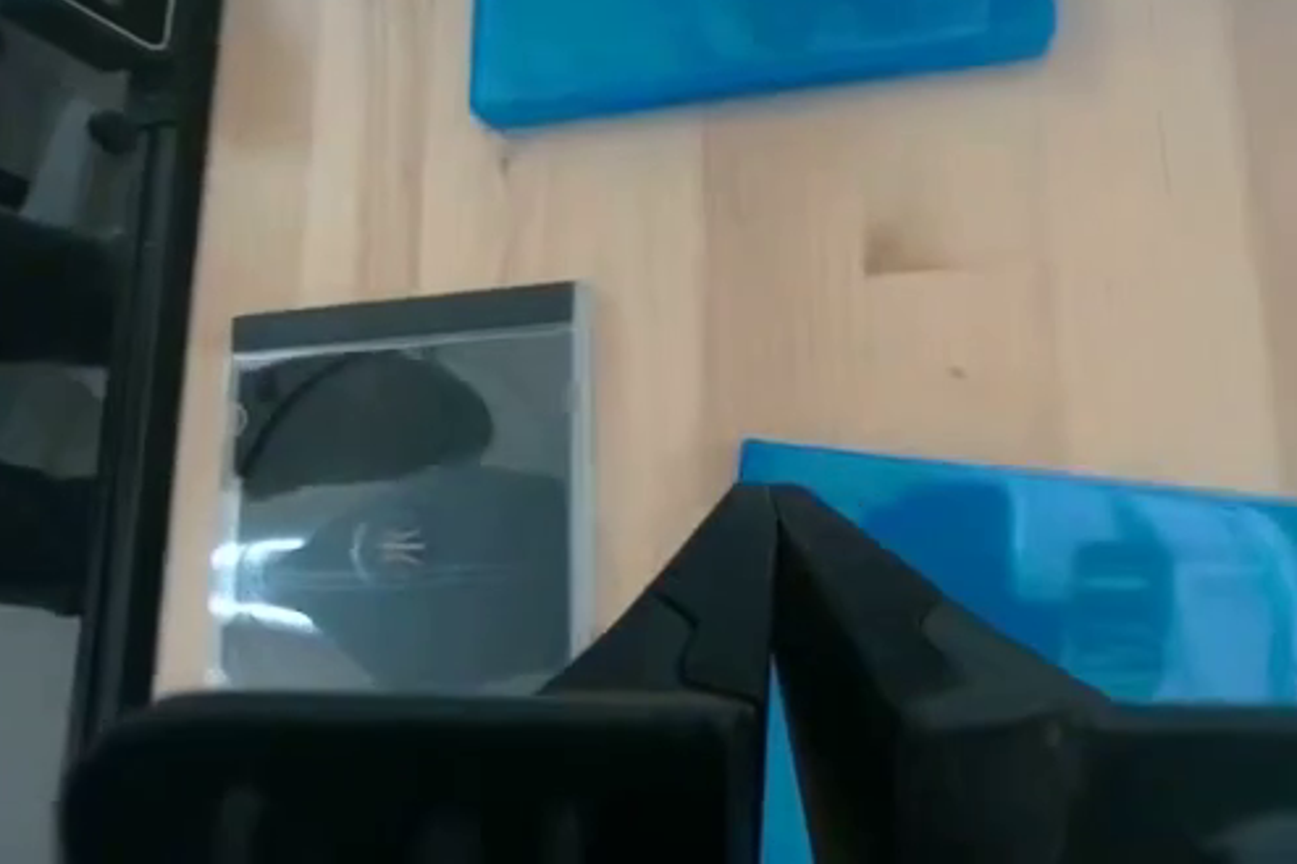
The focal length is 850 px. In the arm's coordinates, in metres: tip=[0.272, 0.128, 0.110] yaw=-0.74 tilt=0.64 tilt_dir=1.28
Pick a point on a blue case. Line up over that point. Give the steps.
Blue case: pixel (641, 11)
Going straight down, the gripper lands at: (867, 548)
Offset right in the image ≈ -0.058 m
Offset up in the image ≈ 0.157 m
Image right, in the arm's axes = (cos(yaw), sin(yaw)) = (cos(-0.74), sin(-0.74)) = (0.738, -0.674)
Image up, in the arm's axes = (-sin(yaw), cos(yaw)) = (0.674, 0.738)
Move = offset right × image right + offset up × image up = -0.058 × (0.738, -0.674) + 0.157 × (0.674, 0.738) = (0.063, 0.155) m
Goal = tip + move = (0.272, 0.128) + (0.063, 0.155) = (0.335, 0.283) m
Length of the move = √(0.063² + 0.155²) = 0.167 m
Lined up before the move (within 0.02 m)? 0.167 ≥ 0.02, so no
